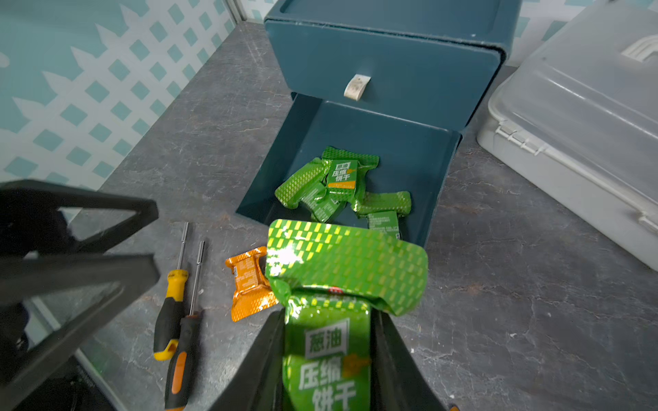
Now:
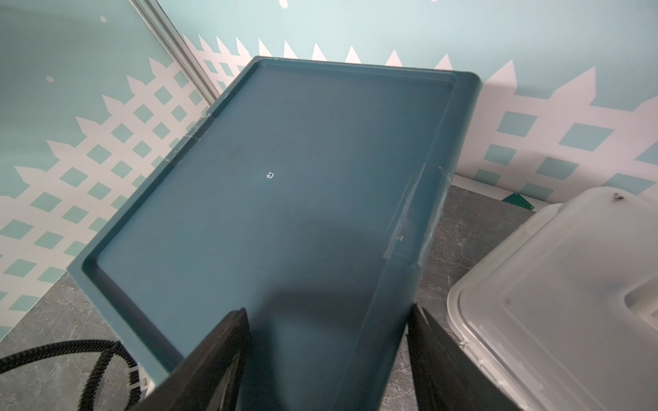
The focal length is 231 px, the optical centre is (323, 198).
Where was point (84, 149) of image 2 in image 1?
[128, 43]
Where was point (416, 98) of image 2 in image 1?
out of view
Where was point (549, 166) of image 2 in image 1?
[553, 30]
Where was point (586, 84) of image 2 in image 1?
out of view
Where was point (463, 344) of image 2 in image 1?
[500, 124]
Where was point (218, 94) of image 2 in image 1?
[242, 5]
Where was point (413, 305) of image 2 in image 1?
on the gripper
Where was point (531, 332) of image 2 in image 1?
[559, 71]
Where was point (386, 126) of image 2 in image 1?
out of view
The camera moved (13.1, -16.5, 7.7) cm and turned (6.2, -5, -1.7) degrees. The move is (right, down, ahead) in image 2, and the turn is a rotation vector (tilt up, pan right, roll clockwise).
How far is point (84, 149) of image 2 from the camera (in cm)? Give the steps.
Same point in image 1: (128, 43)
Lens distortion: small, but non-square pixels can throw off triangulation
Estimated depth: about 46.7 cm
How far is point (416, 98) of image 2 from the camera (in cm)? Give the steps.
Same point in image 1: out of view, so can't triangulate
Estimated depth: about 14.2 cm
